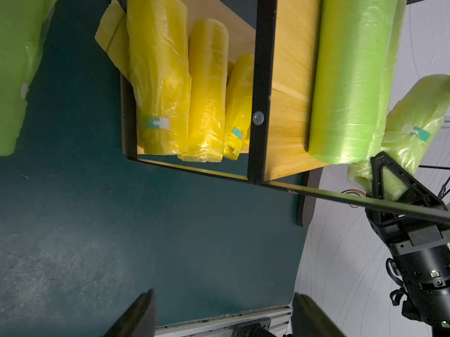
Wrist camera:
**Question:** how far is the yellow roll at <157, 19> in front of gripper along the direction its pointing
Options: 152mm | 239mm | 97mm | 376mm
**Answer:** 152mm

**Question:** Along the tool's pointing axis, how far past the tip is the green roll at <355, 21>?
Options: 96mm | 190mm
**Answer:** 96mm

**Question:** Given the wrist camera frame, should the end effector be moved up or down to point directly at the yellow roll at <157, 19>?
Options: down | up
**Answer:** up

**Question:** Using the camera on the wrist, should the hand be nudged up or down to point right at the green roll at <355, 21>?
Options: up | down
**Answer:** up

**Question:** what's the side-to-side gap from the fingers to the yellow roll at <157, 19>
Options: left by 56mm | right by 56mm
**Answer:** left by 56mm

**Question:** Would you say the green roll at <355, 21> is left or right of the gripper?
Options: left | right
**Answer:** right

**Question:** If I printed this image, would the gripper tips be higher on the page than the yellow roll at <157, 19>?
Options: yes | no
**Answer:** no

